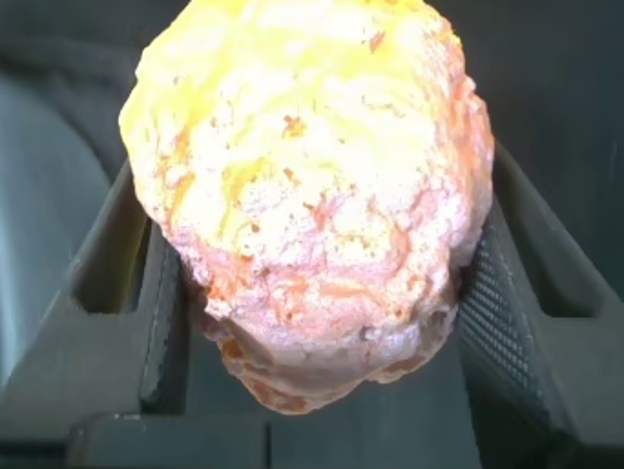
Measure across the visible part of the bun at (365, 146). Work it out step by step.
Actual size ≈ 4.9 cm
Opposite edges: (176, 247), (474, 88)
Size in the image = √((474 − 176)² + (247 − 88)²) = 338 px
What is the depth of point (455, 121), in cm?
8.3
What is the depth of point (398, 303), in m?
0.078
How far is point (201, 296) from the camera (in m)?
0.085
